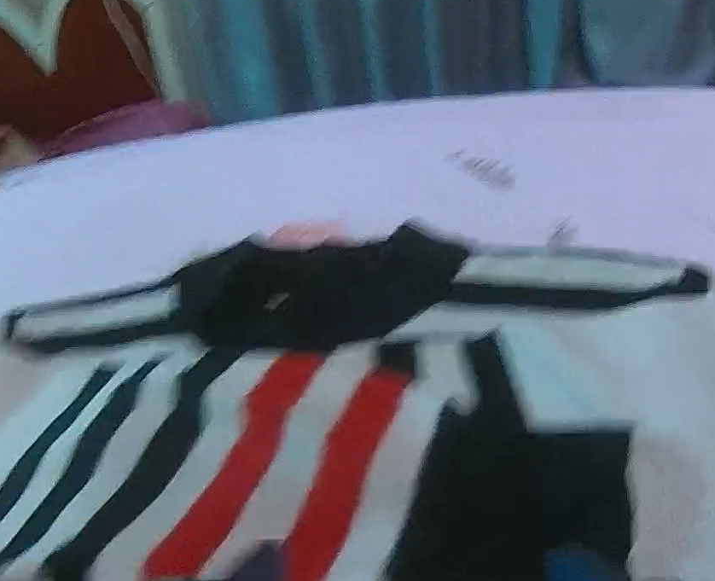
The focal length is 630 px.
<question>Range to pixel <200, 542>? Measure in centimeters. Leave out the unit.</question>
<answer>19.6</answer>
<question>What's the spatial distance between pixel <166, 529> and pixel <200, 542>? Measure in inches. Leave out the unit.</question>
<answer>0.6</answer>
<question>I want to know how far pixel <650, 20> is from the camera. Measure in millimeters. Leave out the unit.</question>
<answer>1227</answer>
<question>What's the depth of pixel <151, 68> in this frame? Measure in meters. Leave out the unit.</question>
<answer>1.590</answer>
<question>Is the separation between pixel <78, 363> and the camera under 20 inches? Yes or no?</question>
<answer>Yes.</answer>
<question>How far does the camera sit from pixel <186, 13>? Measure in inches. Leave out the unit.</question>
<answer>58.5</answer>
